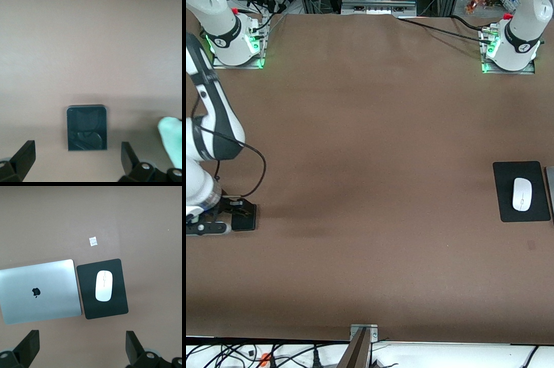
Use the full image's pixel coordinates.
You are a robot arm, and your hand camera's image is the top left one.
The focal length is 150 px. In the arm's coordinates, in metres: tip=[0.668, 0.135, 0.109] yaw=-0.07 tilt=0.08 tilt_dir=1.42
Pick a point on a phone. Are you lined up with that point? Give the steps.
Phone: at (87, 127)
Spot straight below the gripper: (82, 120)
Offset right in the picture ~ 0.009 m
Offset up in the picture ~ -0.013 m
Picture right, in the arm's axes = (cos(yaw), sin(yaw)) = (cos(-0.07), sin(-0.07)) = (0.998, -0.070)
Picture up, in the arm's axes = (-sin(yaw), cos(yaw)) = (0.070, 0.998)
Move = offset right * picture right + offset up * picture up = 0.009 * (0.998, -0.070) + (-0.013) * (0.070, 0.998) = (0.008, -0.014) m
Target = tip + move = (0.668, 0.135) + (0.008, -0.014) = (0.676, 0.121) m
Length of the move = sqrt(0.008**2 + (-0.014)**2) = 0.016 m
Lined up (within 0.02 m)? 0.016 < 0.02, so yes
